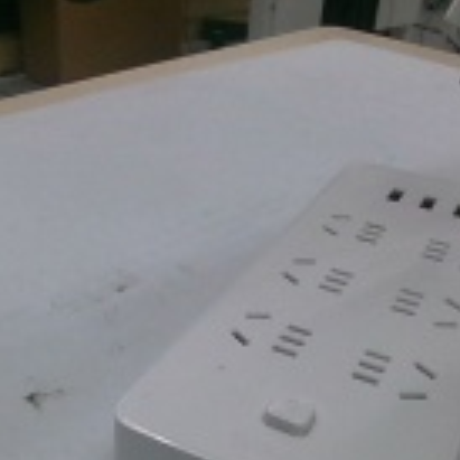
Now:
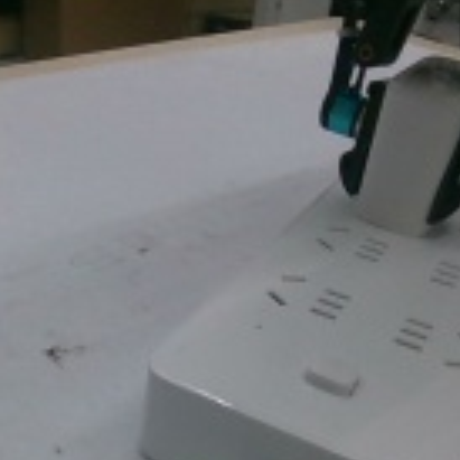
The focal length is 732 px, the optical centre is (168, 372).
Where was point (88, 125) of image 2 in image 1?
[71, 161]
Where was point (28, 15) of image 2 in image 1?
[26, 32]
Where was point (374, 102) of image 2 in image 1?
moved
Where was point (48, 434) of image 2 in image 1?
out of view
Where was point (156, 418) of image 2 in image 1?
out of view
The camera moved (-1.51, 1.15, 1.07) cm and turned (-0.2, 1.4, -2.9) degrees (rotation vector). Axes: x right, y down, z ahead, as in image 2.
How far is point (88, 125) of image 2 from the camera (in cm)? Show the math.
Same point in image 1: (71, 161)
Lens distortion: small
With the camera's turn undone = (71, 161) rotated by (0.2, -1.4, 2.9) degrees = (64, 152)
Disparity in y = 152 - 125 = 27 px
Pixels from centre = 152 - 372 = -220 px
Depth = (focal length × move down - pixels from centre × move ahead) / disparity = (732 × 1.15 - (-220) × 1.07) / 27 = (841.8 - (-235.4)) / 27 = 1077.2 / 27 = 39.9 cm
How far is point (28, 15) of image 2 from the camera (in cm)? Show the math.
Same point in image 1: (26, 32)
Lens distortion: small
With the camera's turn undone = (26, 32) rotated by (0.2, -1.4, 2.9) degrees = (25, 20)
Disparity in y = 20 - 15 = 5 px, too small to triangulate
Depth by eye ≈ 246.7 cm
